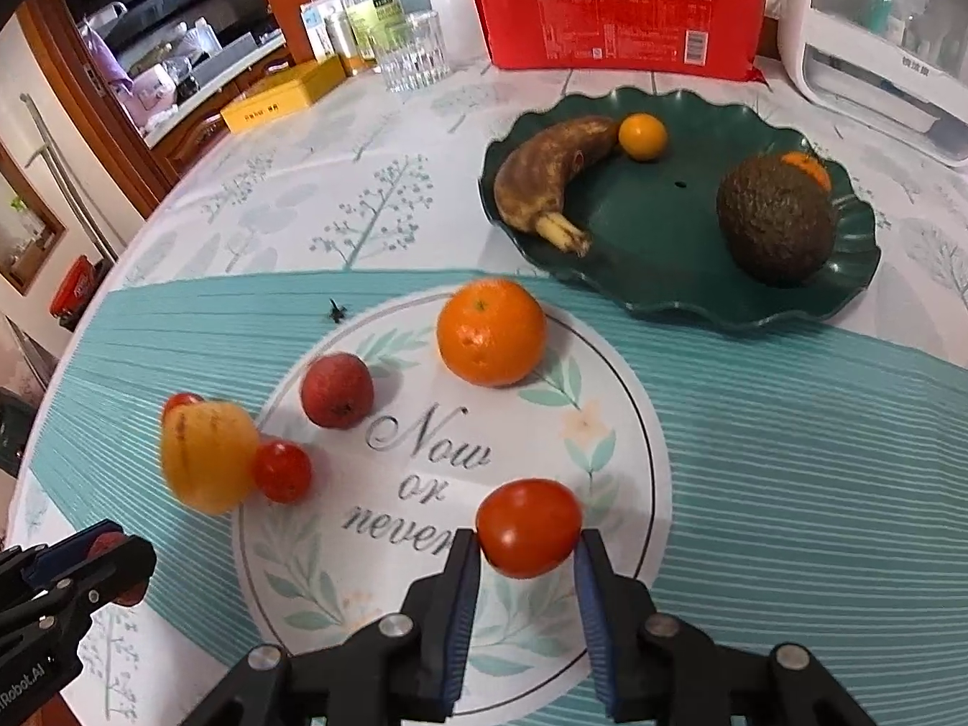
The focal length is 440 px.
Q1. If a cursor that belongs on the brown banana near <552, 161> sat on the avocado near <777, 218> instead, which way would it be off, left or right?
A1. right

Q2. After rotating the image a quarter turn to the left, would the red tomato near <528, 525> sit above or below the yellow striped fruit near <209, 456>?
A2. above

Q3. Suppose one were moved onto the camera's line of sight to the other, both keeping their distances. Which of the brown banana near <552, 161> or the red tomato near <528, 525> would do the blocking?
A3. the red tomato

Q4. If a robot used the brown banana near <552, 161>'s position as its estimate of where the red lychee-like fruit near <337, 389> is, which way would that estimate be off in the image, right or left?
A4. right

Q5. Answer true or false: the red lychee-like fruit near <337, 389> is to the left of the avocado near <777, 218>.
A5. true

